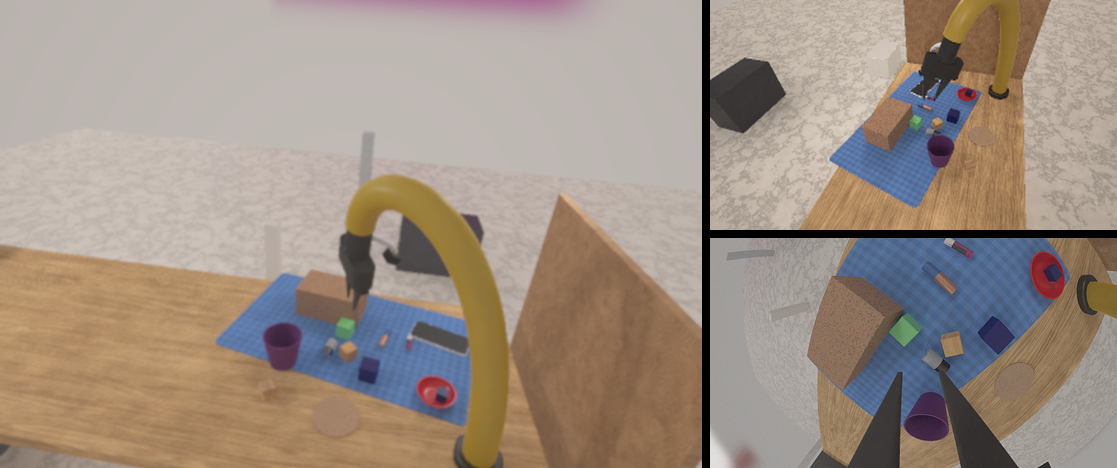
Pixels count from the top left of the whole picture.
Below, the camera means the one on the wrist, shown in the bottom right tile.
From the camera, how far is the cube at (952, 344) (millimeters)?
230 millimeters or so.
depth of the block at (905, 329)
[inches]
9.2 inches, roughly.
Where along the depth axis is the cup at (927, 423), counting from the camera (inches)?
It's about 12.3 inches away.
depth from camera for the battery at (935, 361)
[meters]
That's 0.257 meters.
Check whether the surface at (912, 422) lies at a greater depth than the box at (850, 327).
Yes
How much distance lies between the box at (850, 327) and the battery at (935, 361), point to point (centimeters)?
About 15.4 centimeters apart.
